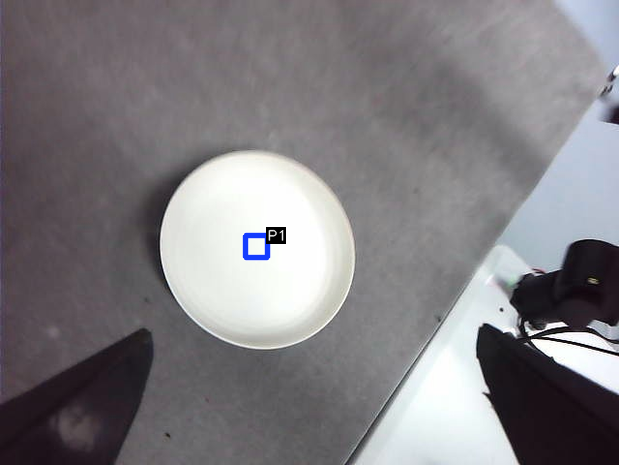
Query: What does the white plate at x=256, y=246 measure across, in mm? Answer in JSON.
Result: {"answer_mm": 203}
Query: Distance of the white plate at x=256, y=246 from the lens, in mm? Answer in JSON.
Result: {"answer_mm": 469}
